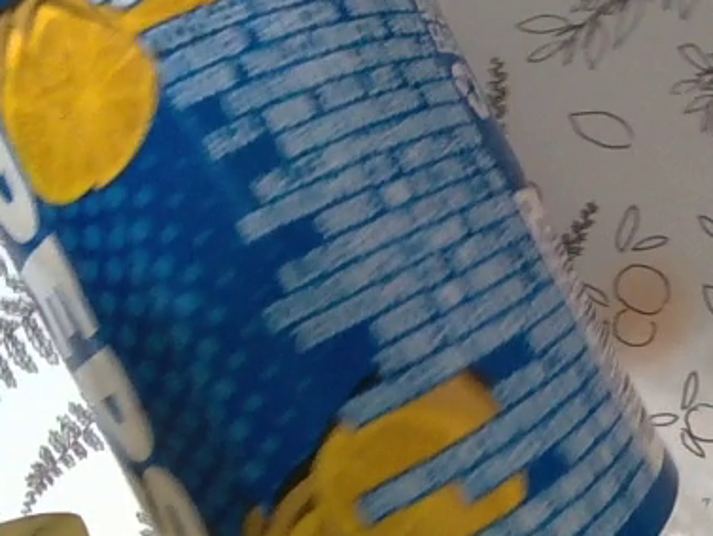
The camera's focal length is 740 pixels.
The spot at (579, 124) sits 0.117 meters from the camera.
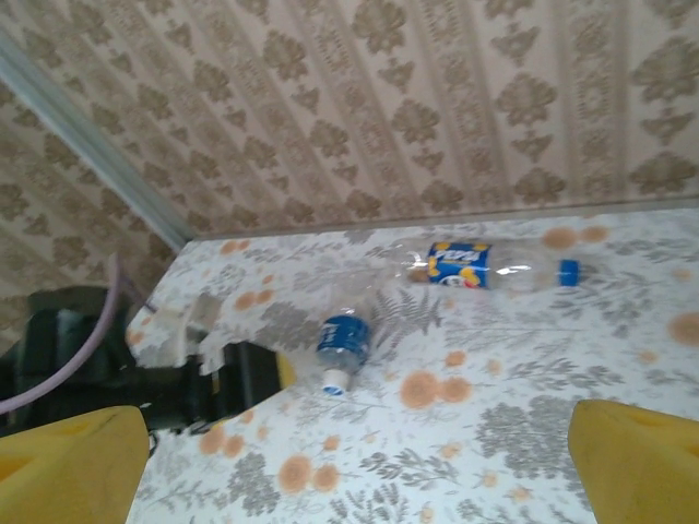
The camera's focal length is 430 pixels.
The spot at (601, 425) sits 0.083 meters from the camera.
